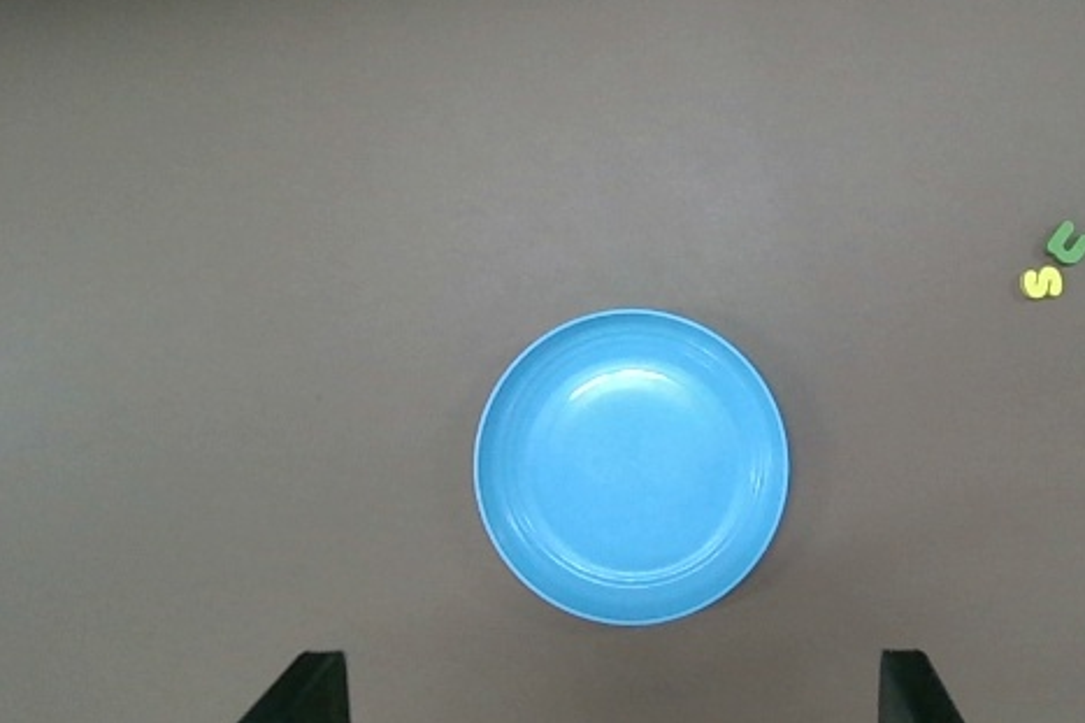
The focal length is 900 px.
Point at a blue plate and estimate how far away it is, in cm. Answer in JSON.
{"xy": [633, 459], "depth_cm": 58.3}
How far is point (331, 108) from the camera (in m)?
0.598
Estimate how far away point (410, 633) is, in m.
0.585
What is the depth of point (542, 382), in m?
0.578
